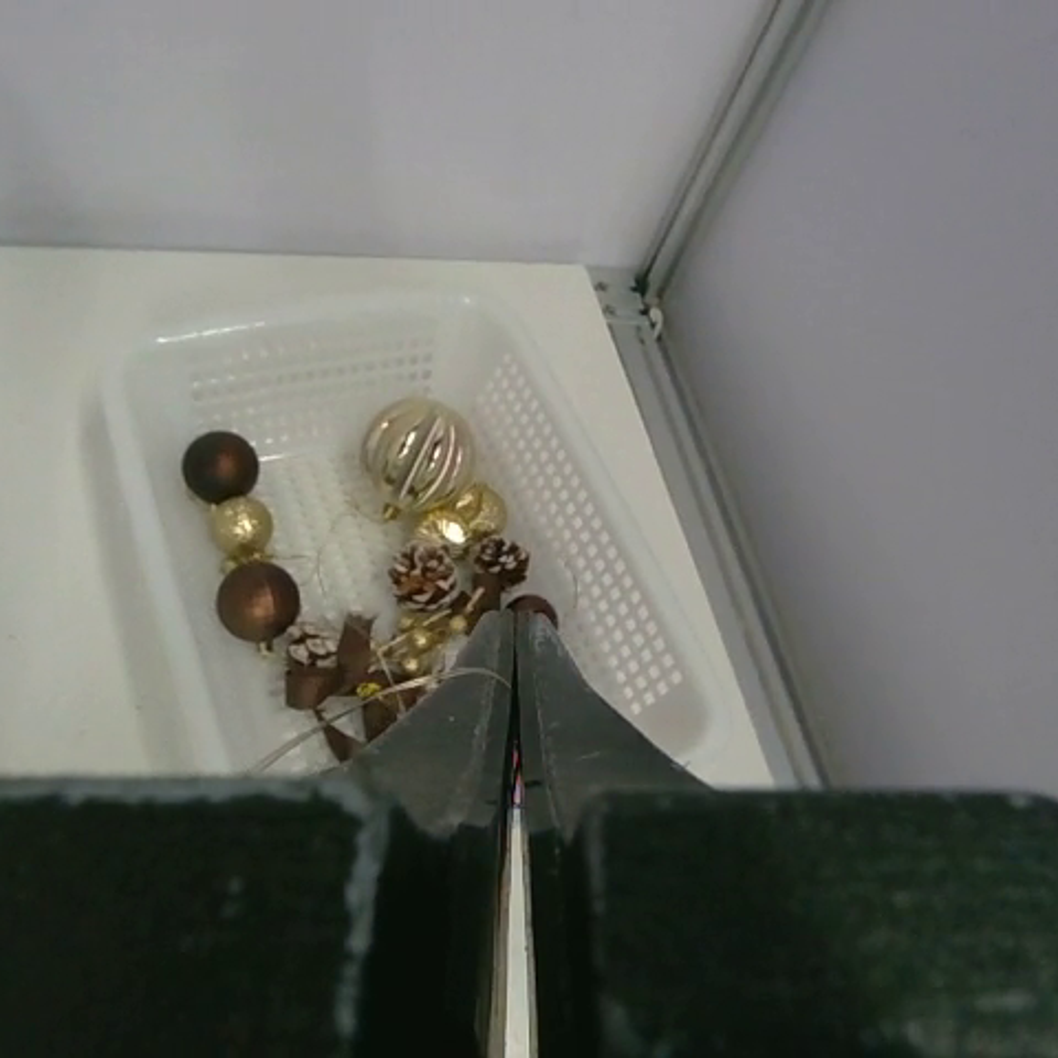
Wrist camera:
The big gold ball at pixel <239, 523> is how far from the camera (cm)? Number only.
52.3
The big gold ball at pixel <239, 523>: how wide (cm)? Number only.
3.6
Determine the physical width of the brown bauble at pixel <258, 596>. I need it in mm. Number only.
45
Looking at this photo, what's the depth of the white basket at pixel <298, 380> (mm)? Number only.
567
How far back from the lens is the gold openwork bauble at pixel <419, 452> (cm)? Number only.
54.3
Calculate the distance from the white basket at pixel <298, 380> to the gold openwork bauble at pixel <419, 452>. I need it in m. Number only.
0.100
